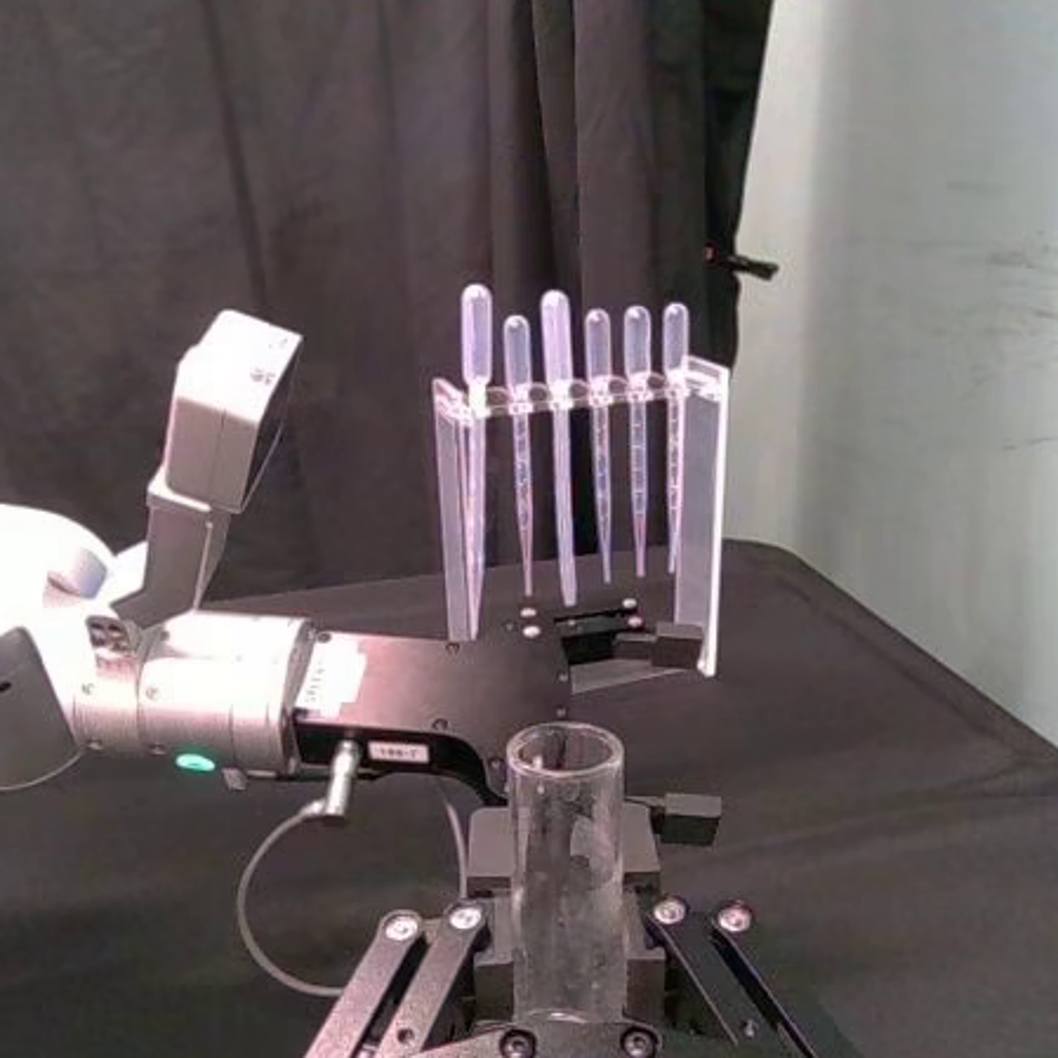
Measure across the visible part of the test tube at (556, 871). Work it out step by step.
Physical span ≈ 1.6 cm
Edge pixels: (516, 872), (622, 871)
Span in the image = sqrt((622 - 516)^2 + (872 - 871)^2) = 106 px
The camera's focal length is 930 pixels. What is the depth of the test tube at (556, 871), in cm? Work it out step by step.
Distance from the camera = focal length * physical span / span in the image = 930 * 1.6 / 106 = 14.0 cm
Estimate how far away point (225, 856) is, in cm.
43.6
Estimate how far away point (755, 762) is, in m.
0.49
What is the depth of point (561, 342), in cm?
50.2
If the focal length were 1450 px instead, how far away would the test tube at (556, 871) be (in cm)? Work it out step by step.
Distance from the camera = focal length * physical span / span in the image = 1450 * 1.6 / 106 = 21.9 cm
